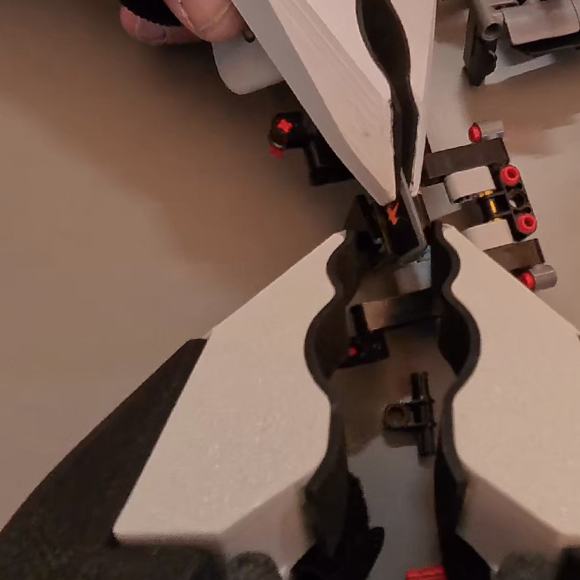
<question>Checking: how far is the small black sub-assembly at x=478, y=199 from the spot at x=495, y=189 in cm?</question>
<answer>0.6</answer>
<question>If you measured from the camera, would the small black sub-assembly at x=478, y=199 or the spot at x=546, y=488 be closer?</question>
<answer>spot at x=546, y=488</answer>
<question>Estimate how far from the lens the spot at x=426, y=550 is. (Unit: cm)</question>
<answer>14.1</answer>
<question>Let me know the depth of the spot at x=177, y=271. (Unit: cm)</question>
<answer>18.9</answer>
